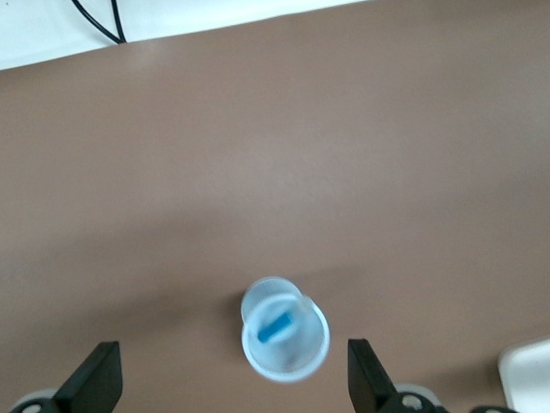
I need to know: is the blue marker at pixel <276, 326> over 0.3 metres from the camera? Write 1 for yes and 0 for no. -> 1
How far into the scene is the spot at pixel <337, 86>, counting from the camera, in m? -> The spot at pixel <337, 86> sits about 0.498 metres away.
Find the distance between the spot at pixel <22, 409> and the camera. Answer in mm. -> Roughly 100 millimetres from the viewpoint.
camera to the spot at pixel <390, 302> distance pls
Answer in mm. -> 510 millimetres or so.
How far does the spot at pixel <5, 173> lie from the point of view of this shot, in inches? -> Maybe 17.7 inches.
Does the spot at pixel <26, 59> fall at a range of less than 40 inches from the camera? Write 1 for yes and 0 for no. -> 1
